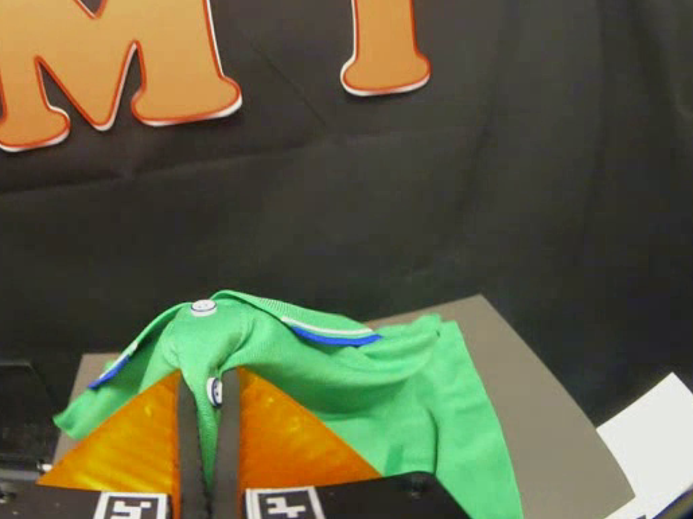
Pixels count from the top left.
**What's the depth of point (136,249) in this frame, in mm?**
642 mm.

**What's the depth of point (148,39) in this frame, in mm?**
467 mm.

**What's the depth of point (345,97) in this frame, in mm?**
615 mm.

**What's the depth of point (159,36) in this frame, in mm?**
470 mm.

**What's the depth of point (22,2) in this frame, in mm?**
359 mm.

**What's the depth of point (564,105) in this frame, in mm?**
777 mm.

